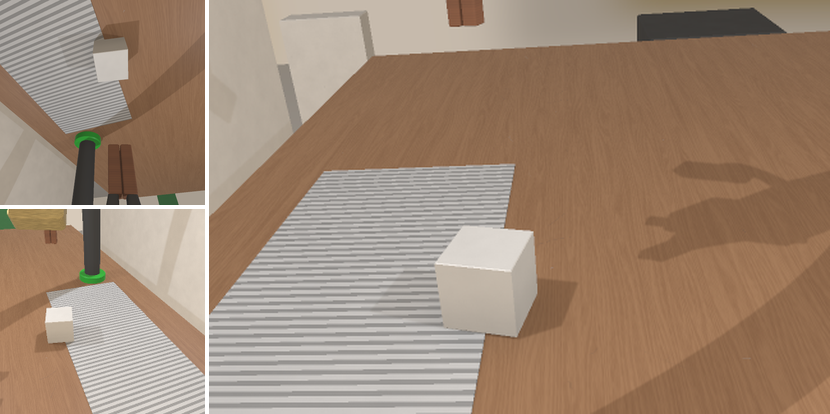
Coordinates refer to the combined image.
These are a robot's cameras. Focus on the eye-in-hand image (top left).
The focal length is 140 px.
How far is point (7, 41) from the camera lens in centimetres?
26.9

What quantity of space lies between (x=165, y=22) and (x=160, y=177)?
2.460 feet

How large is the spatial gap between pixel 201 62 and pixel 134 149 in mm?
372

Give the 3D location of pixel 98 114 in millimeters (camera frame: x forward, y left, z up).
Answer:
(408, 11, -34)

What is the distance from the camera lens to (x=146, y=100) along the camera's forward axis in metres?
0.38

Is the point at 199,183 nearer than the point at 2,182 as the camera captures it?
No

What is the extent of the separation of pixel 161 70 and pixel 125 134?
0.811ft

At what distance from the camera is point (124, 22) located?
0.816 ft

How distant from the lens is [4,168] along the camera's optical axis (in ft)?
1.76

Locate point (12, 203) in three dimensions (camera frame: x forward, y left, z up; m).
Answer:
(0.531, 0.335, -0.374)

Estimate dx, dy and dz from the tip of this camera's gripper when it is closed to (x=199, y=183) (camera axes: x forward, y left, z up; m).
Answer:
(0.688, -0.544, -0.426)

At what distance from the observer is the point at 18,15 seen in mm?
240

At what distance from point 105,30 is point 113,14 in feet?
0.10

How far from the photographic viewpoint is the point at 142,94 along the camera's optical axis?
359mm

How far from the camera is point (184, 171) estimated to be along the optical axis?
2.289 ft

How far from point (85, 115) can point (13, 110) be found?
0.20 meters

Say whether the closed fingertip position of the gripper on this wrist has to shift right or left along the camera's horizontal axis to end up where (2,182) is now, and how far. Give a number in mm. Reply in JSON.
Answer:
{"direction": "left", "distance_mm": 376}

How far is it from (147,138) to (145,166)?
0.23 m

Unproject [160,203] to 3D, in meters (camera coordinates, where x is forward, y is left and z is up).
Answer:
(2.111, -0.864, -1.501)

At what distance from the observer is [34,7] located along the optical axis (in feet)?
0.76

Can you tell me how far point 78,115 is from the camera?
410mm
